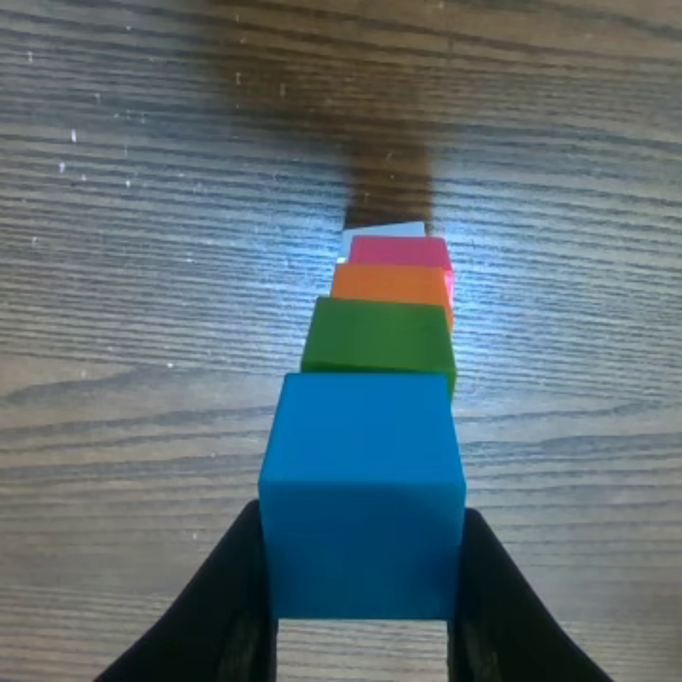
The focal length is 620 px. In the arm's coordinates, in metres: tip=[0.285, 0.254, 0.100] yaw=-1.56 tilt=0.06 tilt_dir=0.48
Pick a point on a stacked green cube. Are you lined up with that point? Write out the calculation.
Stacked green cube: pixel (379, 340)
Where the gripper would land: (362, 537)
Error right in the image ~ 0.001 m
Error up in the image ~ 0.024 m
Image right, in the arm's axes = (cos(yaw), sin(yaw)) = (cos(-1.56), sin(-1.56)) = (0.011, -1.000)
Image up, in the arm's axes = (-sin(yaw), cos(yaw)) = (1.000, 0.011)
Move = error right * image right + error up * image up = 0.001 * (0.011, -1.000) + 0.024 * (1.000, 0.011) = (0.024, -0.001) m
Goal = tip + move = (0.285, 0.254) + (0.024, -0.001) = (0.309, 0.253) m
Distance to move = sqrt(0.024**2 + (-0.001)**2) = 0.024 m
Lined up (within 0.02 m)? 0.024 >= 0.02, so no
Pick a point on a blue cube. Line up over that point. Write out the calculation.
Blue cube: pixel (364, 482)
Where the gripper would land: (362, 537)
Error right in the image ~ 0.000 m
Error up in the image ~ 0.022 m
Image right, in the arm's axes = (cos(yaw), sin(yaw)) = (cos(-1.56), sin(-1.56)) = (0.011, -1.000)
Image up, in the arm's axes = (-sin(yaw), cos(yaw)) = (1.000, 0.011)
Move = error right * image right + error up * image up = 0.000 * (0.011, -1.000) + 0.022 * (1.000, 0.011) = (0.022, 0.000) m
Goal = tip + move = (0.285, 0.254) + (0.022, 0.000) = (0.307, 0.254) m
Distance to move = sqrt(0.022**2 + 0.000**2) = 0.022 m
Lined up before the move (within 0.02 m)? 0.022 >= 0.02, so no
